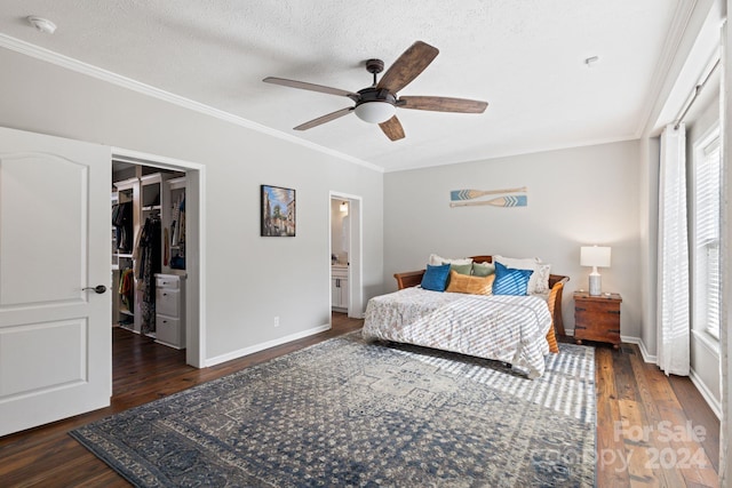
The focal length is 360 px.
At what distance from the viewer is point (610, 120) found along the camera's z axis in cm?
398

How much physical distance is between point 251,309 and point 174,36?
2.72 metres

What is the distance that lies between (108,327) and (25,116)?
1.62 m

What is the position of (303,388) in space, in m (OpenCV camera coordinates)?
(-0.53, 1.22, 3.09)

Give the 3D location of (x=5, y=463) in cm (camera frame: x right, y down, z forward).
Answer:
(-208, 127, 210)

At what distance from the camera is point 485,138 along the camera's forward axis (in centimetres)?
466

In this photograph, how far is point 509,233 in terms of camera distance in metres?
5.36

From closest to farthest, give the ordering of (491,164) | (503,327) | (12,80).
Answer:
(12,80), (503,327), (491,164)

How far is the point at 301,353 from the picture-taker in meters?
4.03

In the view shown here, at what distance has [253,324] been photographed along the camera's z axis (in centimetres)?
414

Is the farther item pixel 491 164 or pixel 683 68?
pixel 491 164

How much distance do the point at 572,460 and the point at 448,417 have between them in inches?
30.7

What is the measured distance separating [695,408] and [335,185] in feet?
14.6

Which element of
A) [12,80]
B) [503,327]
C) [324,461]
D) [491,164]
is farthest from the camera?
[491,164]

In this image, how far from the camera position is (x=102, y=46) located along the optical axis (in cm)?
254

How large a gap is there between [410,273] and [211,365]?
9.62ft

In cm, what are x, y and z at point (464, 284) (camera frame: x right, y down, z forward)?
(129, 52, 473)

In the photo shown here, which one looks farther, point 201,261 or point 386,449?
point 201,261

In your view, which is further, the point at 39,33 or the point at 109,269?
the point at 109,269

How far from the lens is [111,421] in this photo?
8.40ft

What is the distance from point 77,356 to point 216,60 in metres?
2.43

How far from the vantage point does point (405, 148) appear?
507 centimetres

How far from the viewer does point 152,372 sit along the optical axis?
140 inches
